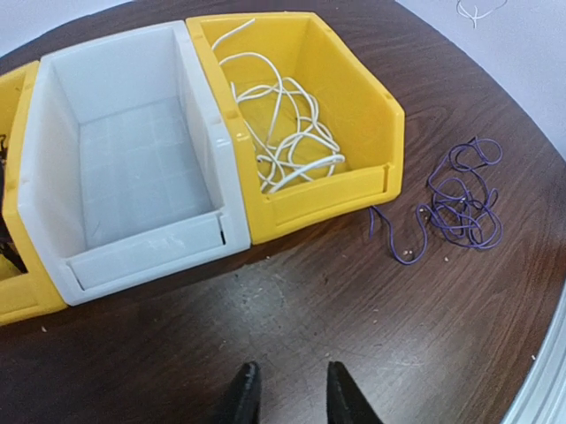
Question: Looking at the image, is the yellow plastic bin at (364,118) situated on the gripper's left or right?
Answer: Hmm, right.

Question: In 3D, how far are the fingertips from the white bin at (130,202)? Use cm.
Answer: Estimated at 17.4 cm.

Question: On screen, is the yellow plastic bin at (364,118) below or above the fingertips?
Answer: The yellow plastic bin at (364,118) appears above the fingertips in the image.

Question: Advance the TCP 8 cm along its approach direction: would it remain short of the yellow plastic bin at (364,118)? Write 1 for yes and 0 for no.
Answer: 1

